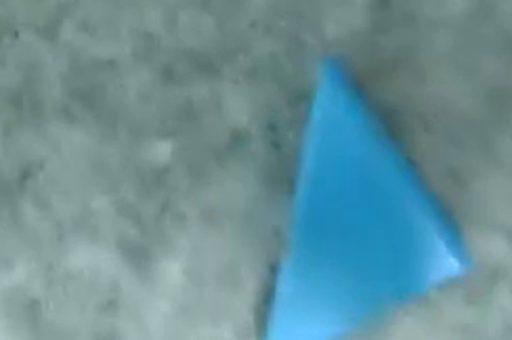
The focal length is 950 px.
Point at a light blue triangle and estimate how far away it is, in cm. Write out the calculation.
Pixel: (374, 240)
Edges: (293, 216), (463, 250)
Size in pixels = √((463 - 293)² + (250 - 216)²) = 173 px
True size ≈ 2.4 cm
Distance from the camera = focal length · true size / size in pixels = 950 · 2.4 / 173 = 13.2 cm
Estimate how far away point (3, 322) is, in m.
0.144
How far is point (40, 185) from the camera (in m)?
0.135
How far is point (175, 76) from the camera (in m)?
0.128
